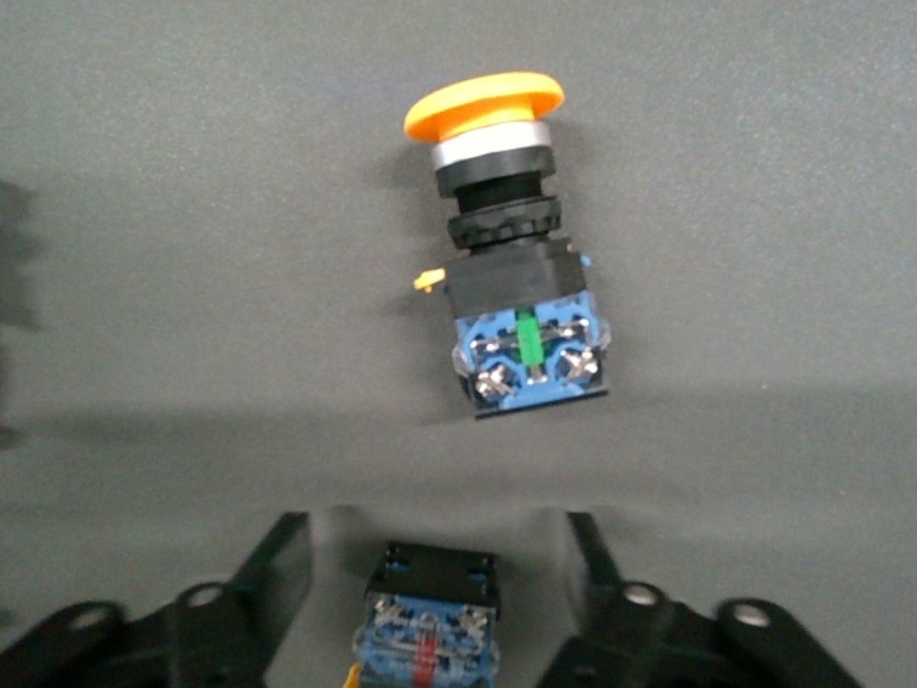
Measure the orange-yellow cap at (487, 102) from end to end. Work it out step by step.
Actual size: about 3.6 cm
Endpoints: (404, 122), (559, 86)
Apparent size = sqrt((559 - 404)^2 + (122 - 86)^2) = 159 px
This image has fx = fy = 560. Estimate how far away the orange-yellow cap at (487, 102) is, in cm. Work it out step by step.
Depth = focal length * actual size / apparent size = 560 * 3.6 / 159 = 12.7 cm
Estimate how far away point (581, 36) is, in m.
0.15
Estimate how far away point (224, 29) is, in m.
0.15
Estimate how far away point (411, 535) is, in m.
0.17
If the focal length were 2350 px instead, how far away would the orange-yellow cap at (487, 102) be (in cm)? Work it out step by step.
Depth = focal length * actual size / apparent size = 2350 * 3.6 / 159 = 53.2 cm
